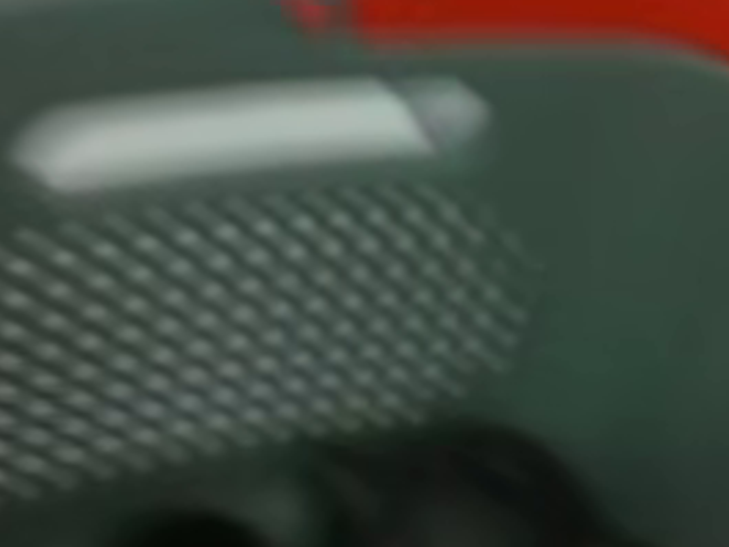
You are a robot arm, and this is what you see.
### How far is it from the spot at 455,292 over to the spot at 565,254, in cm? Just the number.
3.2

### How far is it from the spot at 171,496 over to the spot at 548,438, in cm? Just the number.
10.9

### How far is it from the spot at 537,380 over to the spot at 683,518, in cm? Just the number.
5.7

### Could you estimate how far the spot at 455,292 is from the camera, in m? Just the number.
0.455

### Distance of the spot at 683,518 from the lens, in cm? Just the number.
45.4

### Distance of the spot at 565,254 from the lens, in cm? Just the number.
44.8

